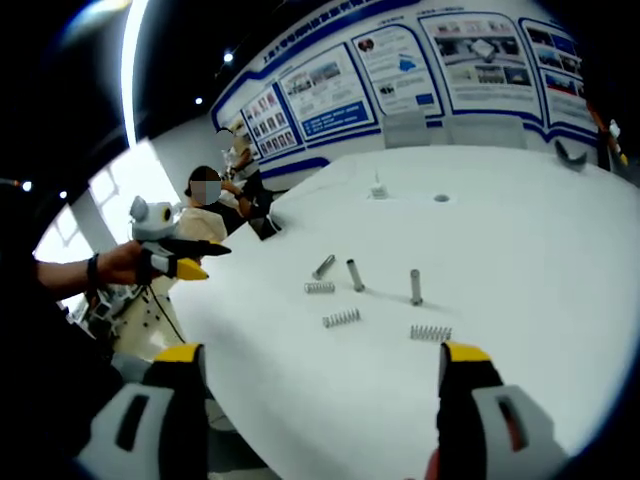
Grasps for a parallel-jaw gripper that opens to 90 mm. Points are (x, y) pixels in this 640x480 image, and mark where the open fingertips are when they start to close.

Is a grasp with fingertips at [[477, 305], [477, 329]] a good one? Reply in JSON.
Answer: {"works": false, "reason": "misses"}

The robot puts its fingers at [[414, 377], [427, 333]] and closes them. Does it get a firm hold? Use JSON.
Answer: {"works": false, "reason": "finger_hits_object"}

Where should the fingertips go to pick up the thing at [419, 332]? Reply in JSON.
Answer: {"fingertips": [[403, 329], [459, 334]]}

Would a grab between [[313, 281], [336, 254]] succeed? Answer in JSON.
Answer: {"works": true}

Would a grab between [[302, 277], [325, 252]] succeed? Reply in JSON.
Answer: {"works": false, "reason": "misses"}

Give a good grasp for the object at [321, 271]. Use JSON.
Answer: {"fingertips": [[315, 265], [336, 269]]}

